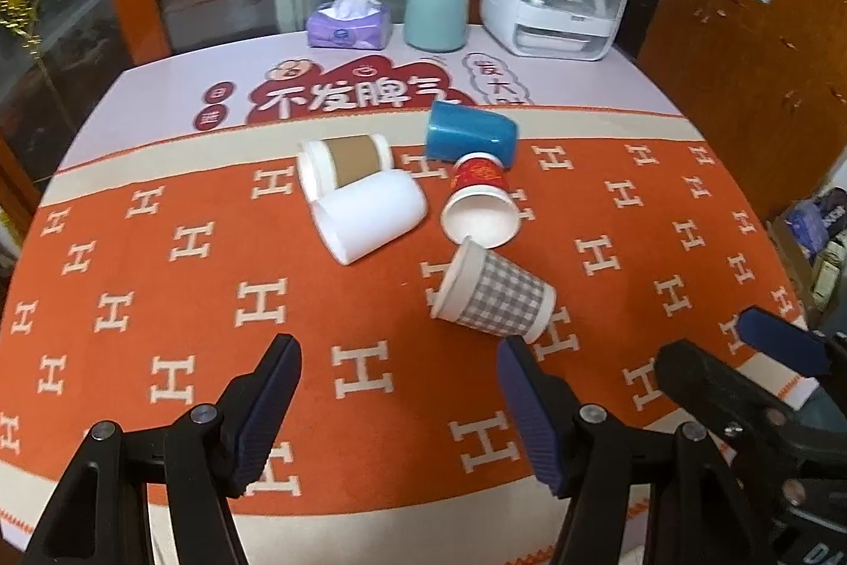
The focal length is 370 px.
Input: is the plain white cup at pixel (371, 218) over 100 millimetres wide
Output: Nope.
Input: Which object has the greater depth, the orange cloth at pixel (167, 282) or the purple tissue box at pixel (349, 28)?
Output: The purple tissue box.
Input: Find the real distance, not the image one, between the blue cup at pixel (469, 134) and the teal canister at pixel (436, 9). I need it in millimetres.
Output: 302 millimetres.
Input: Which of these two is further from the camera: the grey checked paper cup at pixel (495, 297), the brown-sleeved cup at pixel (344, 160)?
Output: The brown-sleeved cup.
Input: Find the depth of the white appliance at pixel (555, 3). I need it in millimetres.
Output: 526 millimetres.
